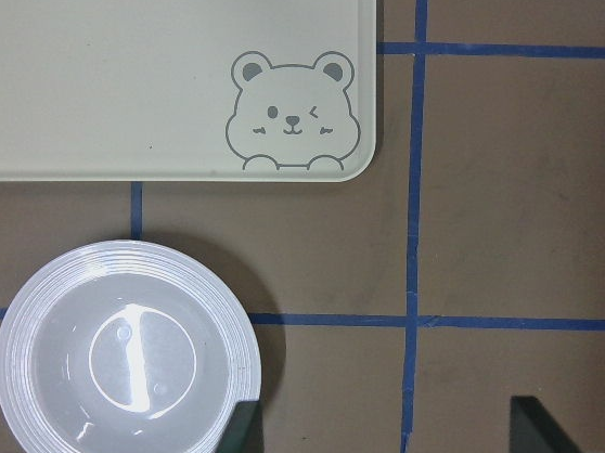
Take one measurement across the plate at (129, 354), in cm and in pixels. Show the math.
True size: about 22.2 cm
Edge pixels: (8, 425), (238, 302)
Size in the image = sqrt((238 - 8)^2 + (425 - 302)^2) = 261 px
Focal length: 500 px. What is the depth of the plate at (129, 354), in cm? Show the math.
Depth = focal length * true size / size in the image = 500 * 22.2 / 261 = 42.5 cm
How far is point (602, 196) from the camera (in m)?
0.440
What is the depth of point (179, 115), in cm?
43.3
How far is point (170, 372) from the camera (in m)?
0.449
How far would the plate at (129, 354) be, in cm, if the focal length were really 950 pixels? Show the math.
Depth = focal length * true size / size in the image = 950 * 22.2 / 261 = 80.8 cm
